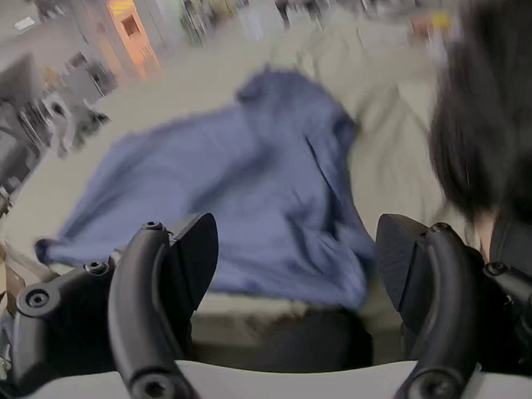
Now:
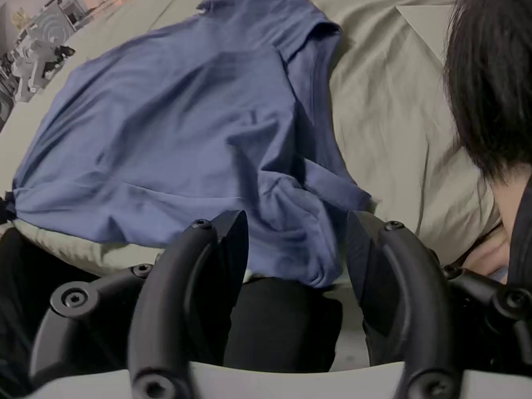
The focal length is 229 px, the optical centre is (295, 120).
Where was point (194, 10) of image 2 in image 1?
[229, 99]
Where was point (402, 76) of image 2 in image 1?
[404, 155]
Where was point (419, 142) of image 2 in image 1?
[416, 204]
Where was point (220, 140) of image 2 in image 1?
[273, 214]
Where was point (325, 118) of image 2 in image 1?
[348, 194]
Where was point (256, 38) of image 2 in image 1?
[288, 128]
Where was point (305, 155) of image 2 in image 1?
[336, 221]
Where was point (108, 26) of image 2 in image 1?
[143, 101]
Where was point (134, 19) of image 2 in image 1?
[170, 99]
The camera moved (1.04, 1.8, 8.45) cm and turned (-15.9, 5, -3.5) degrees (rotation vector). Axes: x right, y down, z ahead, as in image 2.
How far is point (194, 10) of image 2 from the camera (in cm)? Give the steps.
In image 1: (229, 99)
Lens distortion: too large to triangulate
Depth by eye ≈ 43.9 cm
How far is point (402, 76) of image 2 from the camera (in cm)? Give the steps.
In image 1: (404, 155)
Lens distortion: too large to triangulate
Depth by eye ≈ 22.1 cm
